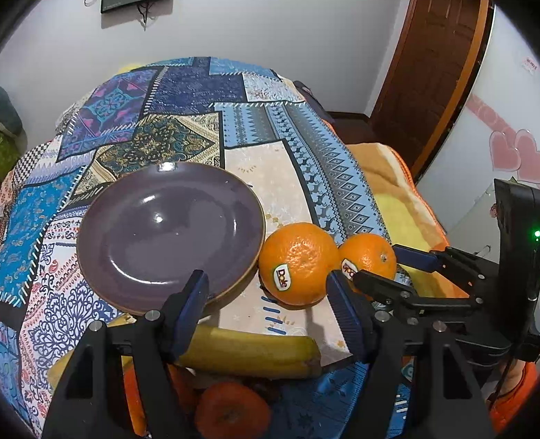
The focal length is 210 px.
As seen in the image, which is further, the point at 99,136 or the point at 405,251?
the point at 99,136

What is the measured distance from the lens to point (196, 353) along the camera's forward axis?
10.8 cm

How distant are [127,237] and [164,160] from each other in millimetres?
129

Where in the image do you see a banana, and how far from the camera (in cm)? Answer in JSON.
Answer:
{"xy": [247, 353], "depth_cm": 11.4}

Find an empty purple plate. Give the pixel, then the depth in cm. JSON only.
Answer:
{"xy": [171, 234], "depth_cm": 19.3}

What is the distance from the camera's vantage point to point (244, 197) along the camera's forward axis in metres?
0.231

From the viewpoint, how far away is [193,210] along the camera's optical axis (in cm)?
21.5

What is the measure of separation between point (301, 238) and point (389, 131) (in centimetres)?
212.7

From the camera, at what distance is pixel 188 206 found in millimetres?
217

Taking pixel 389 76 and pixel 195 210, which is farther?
pixel 389 76

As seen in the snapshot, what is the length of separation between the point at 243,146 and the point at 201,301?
0.857 feet

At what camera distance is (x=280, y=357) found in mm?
115

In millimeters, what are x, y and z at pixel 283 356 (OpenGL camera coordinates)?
(9, -88, -115)

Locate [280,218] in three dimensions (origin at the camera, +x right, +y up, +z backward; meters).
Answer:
(0.012, 0.001, -0.230)

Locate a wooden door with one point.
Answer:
(437,72)

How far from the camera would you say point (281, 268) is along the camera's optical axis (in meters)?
0.152

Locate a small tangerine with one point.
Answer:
[231, 414]

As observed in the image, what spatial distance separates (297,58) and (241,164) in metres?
1.455

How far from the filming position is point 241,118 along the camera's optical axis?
1.154 ft

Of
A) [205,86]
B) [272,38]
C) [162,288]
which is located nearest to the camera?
[162,288]

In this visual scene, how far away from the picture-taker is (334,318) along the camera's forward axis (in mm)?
165
